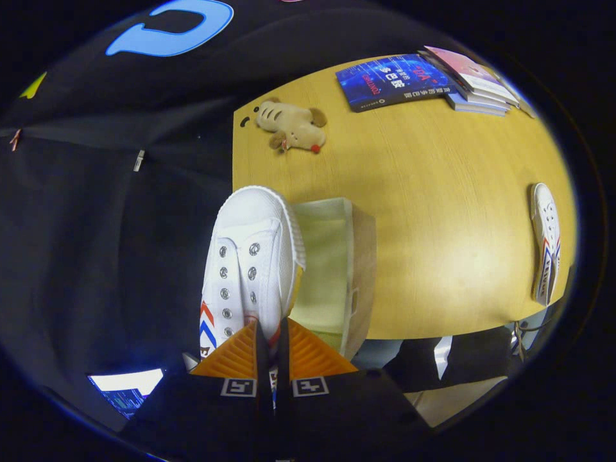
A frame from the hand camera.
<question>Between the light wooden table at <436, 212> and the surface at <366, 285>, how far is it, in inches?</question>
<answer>approx. 7.9 inches</answer>
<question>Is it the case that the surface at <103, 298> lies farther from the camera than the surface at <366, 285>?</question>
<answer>yes</answer>
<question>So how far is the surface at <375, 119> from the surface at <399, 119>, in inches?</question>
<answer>approx. 2.2 inches</answer>
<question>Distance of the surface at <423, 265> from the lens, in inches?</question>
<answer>approx. 13.3 inches</answer>
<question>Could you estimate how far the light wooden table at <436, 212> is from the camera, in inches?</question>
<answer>approx. 13.1 inches</answer>
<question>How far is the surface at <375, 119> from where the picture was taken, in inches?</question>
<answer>approx. 15.6 inches</answer>
